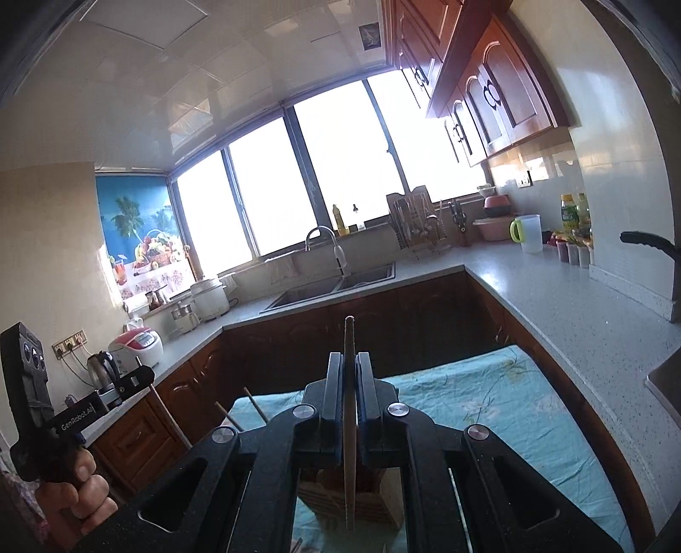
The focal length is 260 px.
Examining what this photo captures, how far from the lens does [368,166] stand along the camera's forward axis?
1772mm

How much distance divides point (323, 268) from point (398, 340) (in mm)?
787

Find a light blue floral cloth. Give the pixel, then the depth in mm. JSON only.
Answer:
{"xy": [490, 404], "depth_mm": 403}

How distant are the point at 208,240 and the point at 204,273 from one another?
1.068ft

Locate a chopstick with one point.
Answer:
[350,426]

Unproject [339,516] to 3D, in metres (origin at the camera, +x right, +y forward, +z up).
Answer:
(-0.010, 0.271, -0.320)

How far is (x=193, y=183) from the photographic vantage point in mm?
2033

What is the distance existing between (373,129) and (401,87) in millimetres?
449

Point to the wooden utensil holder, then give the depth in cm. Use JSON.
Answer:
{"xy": [383, 506], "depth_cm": 21.9}

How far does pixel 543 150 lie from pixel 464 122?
1.479ft

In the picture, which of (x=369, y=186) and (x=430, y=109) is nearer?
(x=430, y=109)

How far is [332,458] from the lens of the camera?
6.6cm

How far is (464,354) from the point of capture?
125.2cm

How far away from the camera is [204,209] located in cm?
208.6

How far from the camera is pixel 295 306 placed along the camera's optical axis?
4.569 ft

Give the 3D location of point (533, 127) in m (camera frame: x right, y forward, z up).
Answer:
(0.582, 0.537, 0.511)

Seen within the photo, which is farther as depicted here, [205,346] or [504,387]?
[205,346]

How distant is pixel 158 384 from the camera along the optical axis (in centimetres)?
94.2

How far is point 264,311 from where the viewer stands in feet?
4.871

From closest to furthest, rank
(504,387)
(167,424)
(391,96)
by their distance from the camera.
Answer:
1. (504,387)
2. (167,424)
3. (391,96)
